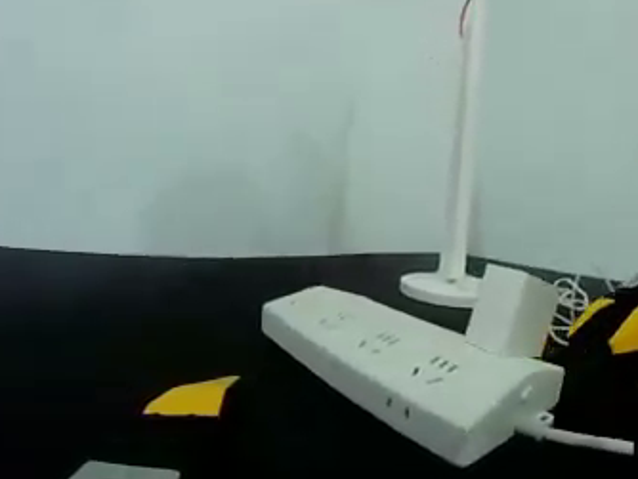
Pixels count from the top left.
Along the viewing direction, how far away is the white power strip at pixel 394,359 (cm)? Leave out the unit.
21.1
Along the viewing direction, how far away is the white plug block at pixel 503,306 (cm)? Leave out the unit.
20.4
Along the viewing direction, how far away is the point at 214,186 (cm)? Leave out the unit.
61.3
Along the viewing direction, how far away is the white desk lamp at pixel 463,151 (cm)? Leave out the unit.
51.0
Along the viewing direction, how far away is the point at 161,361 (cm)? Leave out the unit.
24.1
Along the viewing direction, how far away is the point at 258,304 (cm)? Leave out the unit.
39.7
